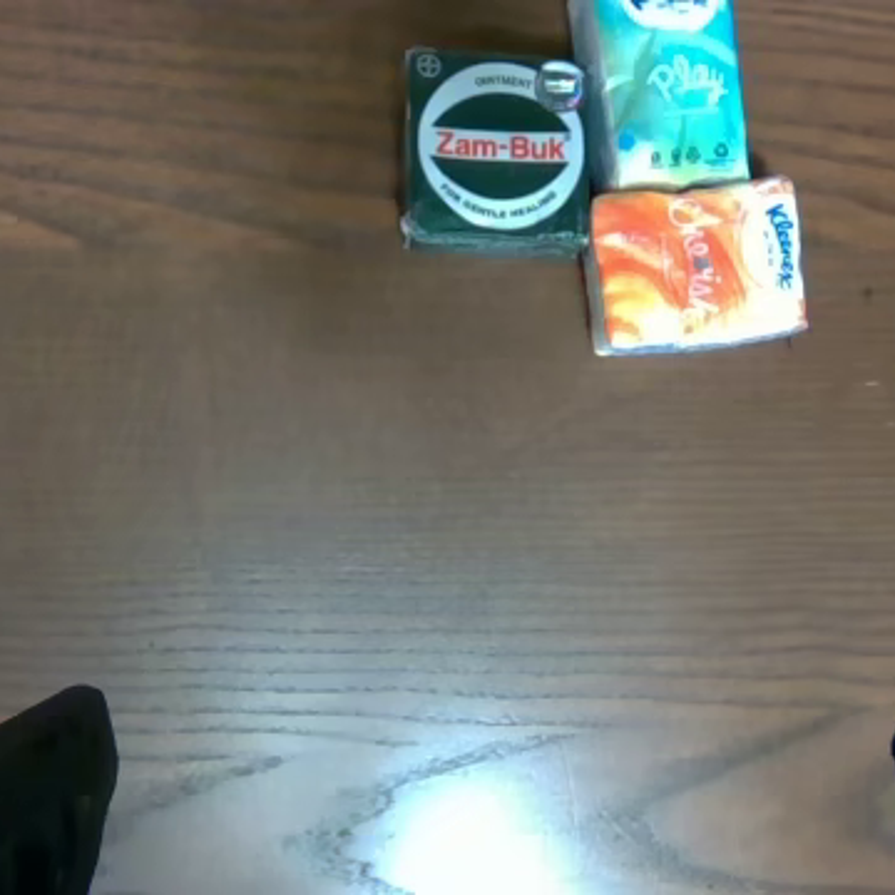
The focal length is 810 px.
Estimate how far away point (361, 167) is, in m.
0.288
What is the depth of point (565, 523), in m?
0.301
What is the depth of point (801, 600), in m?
0.313
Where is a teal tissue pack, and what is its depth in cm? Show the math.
Position in the image: (657, 45)
Edge pixels: (588, 98), (739, 83)
Apparent span = √((739 - 588)² + (98 - 83)²) = 152 px
Physical span ≈ 5.1 cm
Depth = focal length · physical span / apparent span = 810 · 5.1 / 152 = 27.2 cm
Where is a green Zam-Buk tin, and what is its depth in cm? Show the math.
Position in the image: (498, 162)
Edge pixels: (495, 55), (495, 252)
Apparent span = 252 - 55 = 197 px
Physical span ≈ 6.5 cm
Depth = focal length · physical span / apparent span = 810 · 6.5 / 197 = 26.7 cm
